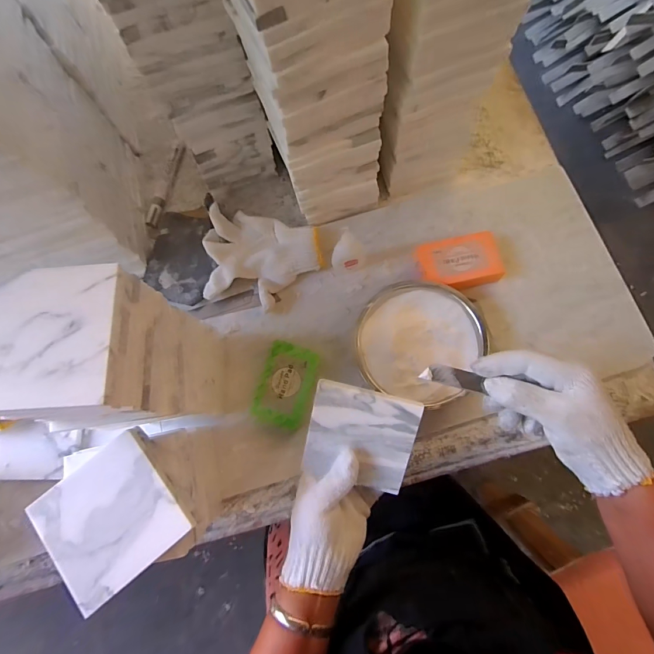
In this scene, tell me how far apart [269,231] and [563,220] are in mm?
390

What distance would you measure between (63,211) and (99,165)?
0.369 feet

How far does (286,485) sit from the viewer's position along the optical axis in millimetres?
436

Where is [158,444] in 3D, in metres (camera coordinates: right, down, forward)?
(-0.149, 0.105, 0.336)

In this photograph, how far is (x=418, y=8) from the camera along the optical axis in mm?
294

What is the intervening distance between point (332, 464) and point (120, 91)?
2.007 feet

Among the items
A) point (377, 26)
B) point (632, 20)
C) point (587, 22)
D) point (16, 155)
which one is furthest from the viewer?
point (587, 22)

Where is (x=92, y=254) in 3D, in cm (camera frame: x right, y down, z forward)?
(-27.9, -8.5, 46.1)

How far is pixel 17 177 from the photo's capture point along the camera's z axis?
352 millimetres

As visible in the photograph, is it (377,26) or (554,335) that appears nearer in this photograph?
(377,26)

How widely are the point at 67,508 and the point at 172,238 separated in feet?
1.163

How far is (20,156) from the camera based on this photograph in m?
0.343

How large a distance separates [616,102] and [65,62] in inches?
61.71

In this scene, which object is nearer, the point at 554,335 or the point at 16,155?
the point at 16,155

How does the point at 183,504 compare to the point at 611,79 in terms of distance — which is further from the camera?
the point at 611,79

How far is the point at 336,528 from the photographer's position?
34.8 cm

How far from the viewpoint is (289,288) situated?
0.496 m

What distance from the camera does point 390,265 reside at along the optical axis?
1.603 ft

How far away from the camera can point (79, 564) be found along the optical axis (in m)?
0.299

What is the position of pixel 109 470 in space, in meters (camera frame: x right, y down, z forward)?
(-0.180, 0.120, 0.316)

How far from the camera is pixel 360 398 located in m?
0.343

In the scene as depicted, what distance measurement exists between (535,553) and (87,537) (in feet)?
2.566

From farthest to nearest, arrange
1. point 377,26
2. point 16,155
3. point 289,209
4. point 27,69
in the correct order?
point 289,209 > point 27,69 > point 16,155 > point 377,26
